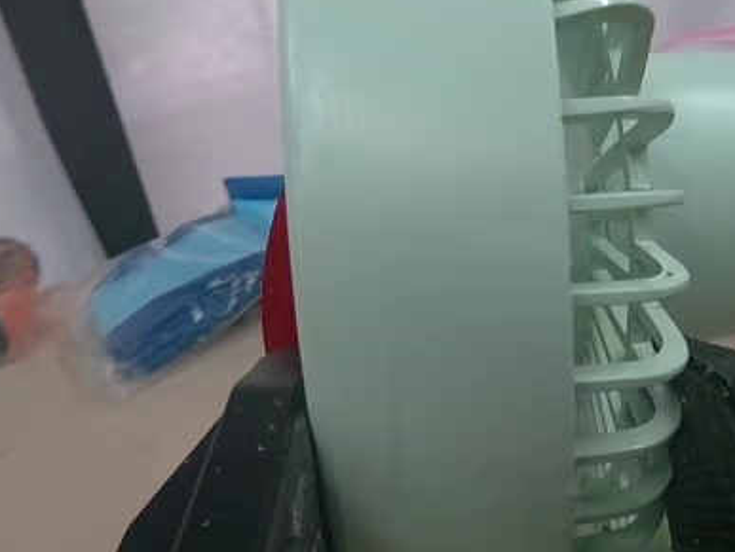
Prompt: How far is the spot at pixel (612, 469) from the spot at pixel (150, 31)? (in cm) Leave out the unit.
Response: 74.3

Prompt: For this image, determine the depth of the spot at pixel (312, 211). (in cm) Leave out the unit.
Response: 6.9

Prompt: From the camera, how far is the spot at pixel (437, 226)? (in cm) Leave out the unit.
Response: 6.7

Prompt: What is the depth value of the spot at pixel (128, 139)? (in cm) Leave out the unit.
Response: 73.4

Prompt: Depth to the spot at pixel (150, 31), please. (in cm) Leave out the unit.
Response: 73.9

Prompt: what depth is the spot at pixel (549, 446) at
(in cm) Leave out the unit.
Response: 6.9

